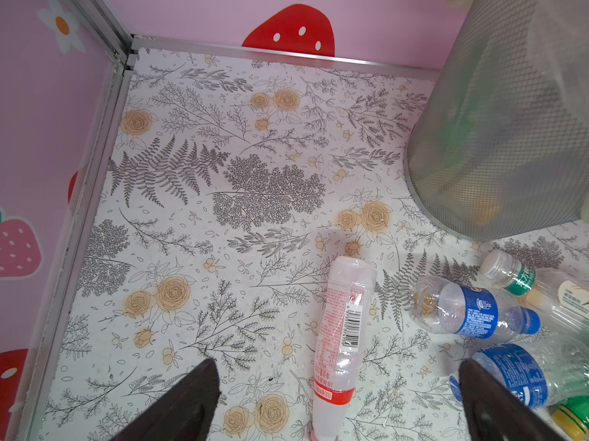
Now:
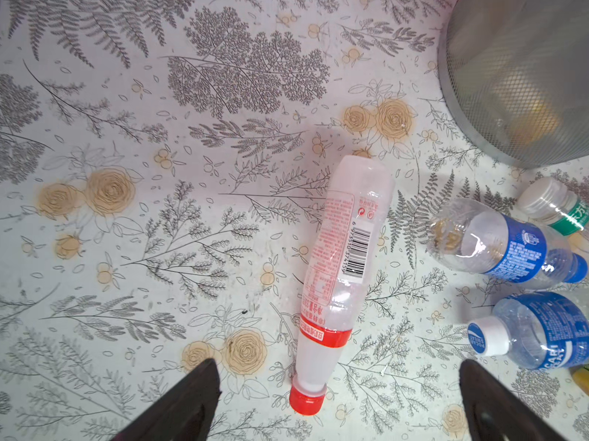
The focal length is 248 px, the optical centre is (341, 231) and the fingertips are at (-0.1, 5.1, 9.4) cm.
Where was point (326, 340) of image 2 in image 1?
[334, 399]
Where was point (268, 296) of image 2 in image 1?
[288, 364]
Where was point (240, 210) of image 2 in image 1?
[265, 297]
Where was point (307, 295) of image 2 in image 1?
[318, 363]
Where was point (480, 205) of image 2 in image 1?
[443, 281]
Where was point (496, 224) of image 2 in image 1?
[457, 295]
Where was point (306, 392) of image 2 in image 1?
out of view
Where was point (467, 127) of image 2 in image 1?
[431, 216]
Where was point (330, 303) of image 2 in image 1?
[334, 369]
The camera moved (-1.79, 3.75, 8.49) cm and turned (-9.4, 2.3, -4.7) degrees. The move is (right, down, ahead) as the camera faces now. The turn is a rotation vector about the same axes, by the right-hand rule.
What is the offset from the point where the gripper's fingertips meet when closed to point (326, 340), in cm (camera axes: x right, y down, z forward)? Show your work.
Same point in image 1: (334, 399)
Lens distortion: small, but non-square pixels can throw off triangulation
Estimated depth ≈ 19.8 cm
Right of the camera ≈ -1.1 cm
Down from the camera ≈ 8.1 cm
From the fingertips = (right, down, depth) − fingertips = (-1.1, 8.1, 19.8) − (-0.1, 5.1, 9.4) = (-1.0, 3.0, 10.4) cm
Is that point where the fingertips would close? no
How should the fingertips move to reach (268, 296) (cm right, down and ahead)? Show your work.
Same point in image 1: (288, 364)
Lens distortion: small, but non-square pixels can throw off triangulation
Estimated depth ≈ 23.6 cm
Right of the camera ≈ -6.9 cm
Down from the camera ≈ 5.8 cm
From the fingertips = (right, down, depth) − fingertips = (-6.9, 5.8, 23.6) − (-0.1, 5.1, 9.4) = (-6.8, 0.7, 14.2) cm
Is that point where the fingertips would close? no
